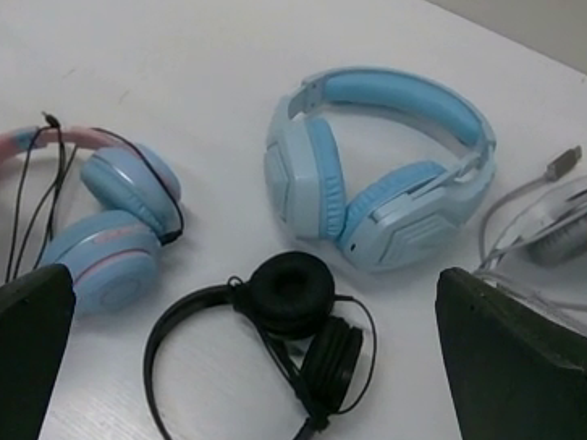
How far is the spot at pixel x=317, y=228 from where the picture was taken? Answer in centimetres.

I'd say 49.9 centimetres.

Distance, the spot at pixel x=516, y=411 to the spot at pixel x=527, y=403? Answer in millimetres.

~5 millimetres

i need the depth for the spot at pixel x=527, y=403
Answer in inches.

The camera is 3.8 inches from the spot at pixel x=527, y=403.

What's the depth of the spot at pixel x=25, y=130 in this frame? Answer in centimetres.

55.0 centimetres.

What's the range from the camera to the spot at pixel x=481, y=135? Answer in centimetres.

The depth is 58.0 centimetres.

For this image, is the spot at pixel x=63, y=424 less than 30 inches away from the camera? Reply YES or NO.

YES.

